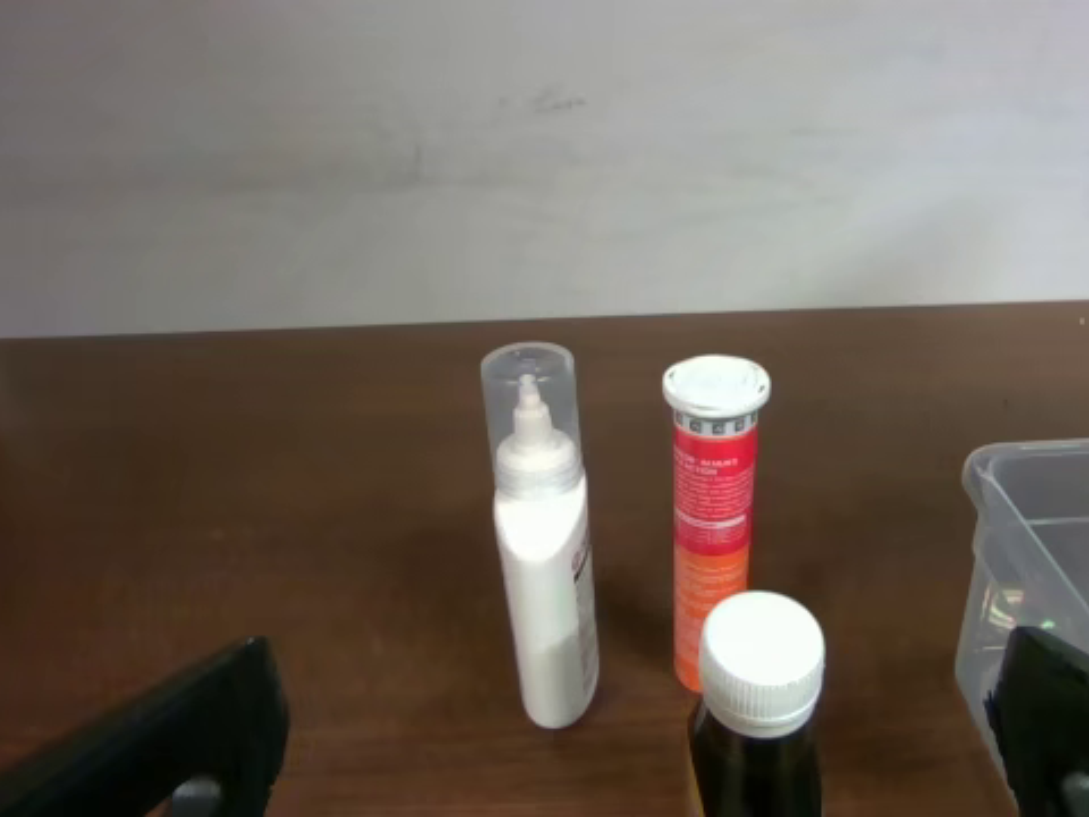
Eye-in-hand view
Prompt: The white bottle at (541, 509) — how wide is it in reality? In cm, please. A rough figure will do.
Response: 3 cm.

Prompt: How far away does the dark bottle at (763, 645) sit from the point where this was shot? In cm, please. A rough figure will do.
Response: 18 cm.

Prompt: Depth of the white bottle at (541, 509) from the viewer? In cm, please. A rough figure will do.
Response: 24 cm.

